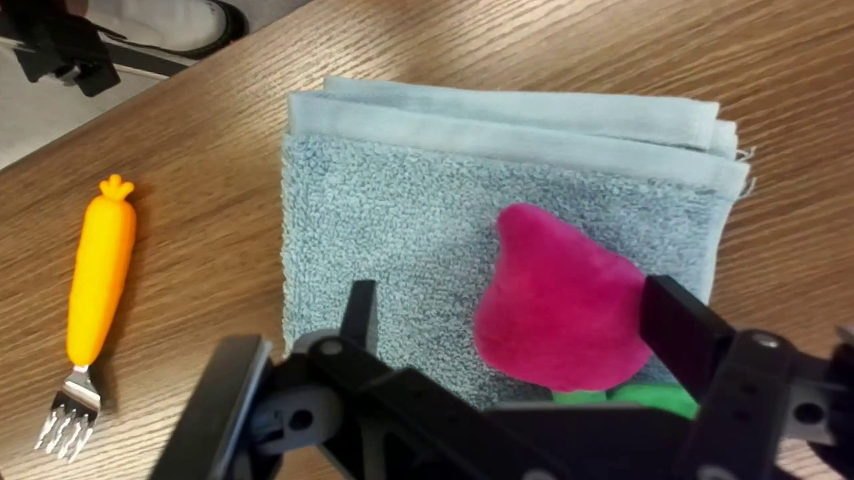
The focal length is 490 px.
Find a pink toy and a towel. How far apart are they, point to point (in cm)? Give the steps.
Pink toy: pixel (558, 309), depth ≈ 16.1 cm
Towel: pixel (413, 157), depth ≈ 19.8 cm
Offset in the image plane ≈ 7.4 cm
Depth offset = 19.8 − 16.1 = 3.7 cm
Straight-line distance = √(offset in the image plane² + depth offset²) = √(7.4² + 3.7²) = 8.3 cm
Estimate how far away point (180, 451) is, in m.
0.078
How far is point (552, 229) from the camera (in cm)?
16.7
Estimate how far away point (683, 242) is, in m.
0.187
